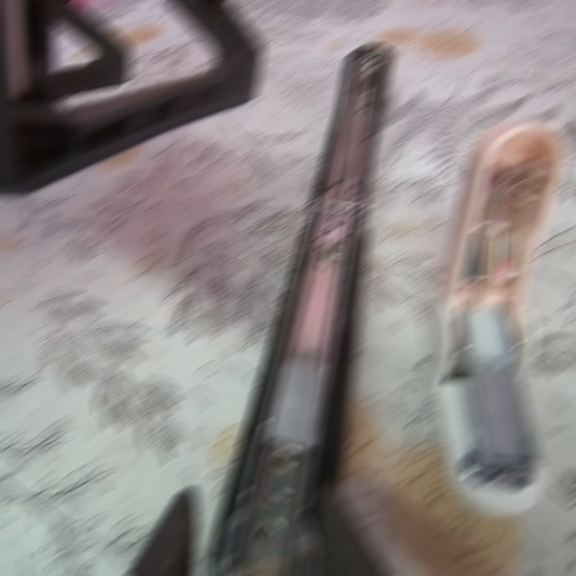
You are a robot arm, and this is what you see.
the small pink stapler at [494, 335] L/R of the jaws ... right
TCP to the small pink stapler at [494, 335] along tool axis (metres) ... 0.04
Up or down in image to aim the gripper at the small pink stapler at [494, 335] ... up
